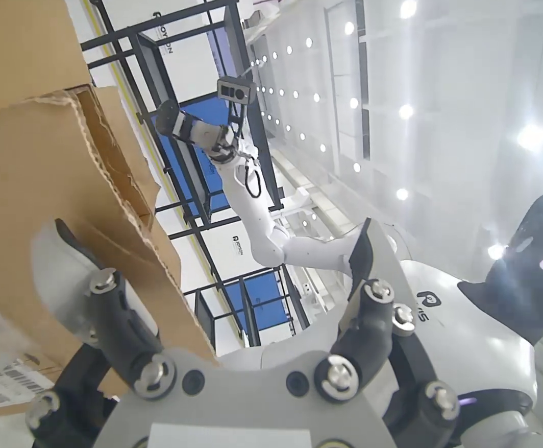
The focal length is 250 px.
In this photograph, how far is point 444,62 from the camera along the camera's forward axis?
11.582ft

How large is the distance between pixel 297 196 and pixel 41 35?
20.377 feet

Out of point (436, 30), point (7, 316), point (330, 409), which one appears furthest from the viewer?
point (436, 30)

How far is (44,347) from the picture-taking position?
0.548ft

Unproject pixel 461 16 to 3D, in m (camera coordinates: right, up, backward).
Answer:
(2.575, 2.779, -3.097)

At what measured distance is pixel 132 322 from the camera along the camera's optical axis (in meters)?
0.069

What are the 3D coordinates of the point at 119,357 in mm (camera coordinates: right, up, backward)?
(-40, -36, -61)

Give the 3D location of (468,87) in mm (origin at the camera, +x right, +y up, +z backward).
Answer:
(2792, 1913, -3419)

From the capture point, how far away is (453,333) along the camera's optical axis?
15.15 inches

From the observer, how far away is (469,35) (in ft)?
10.288

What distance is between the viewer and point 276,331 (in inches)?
172.18

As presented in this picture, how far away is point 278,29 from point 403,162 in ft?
13.314

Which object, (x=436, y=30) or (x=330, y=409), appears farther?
(x=436, y=30)

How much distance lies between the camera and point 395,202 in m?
5.204

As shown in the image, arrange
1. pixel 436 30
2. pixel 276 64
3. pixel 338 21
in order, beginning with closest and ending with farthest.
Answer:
pixel 436 30
pixel 338 21
pixel 276 64

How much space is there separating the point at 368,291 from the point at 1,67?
28.8 centimetres

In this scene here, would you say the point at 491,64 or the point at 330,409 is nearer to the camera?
the point at 330,409

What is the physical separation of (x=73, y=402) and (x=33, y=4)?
0.343 meters

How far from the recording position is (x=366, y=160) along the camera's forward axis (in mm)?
5349

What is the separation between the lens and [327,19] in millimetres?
4370

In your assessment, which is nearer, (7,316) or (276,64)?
(7,316)

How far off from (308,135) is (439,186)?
3096mm

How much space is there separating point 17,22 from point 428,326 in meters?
0.619
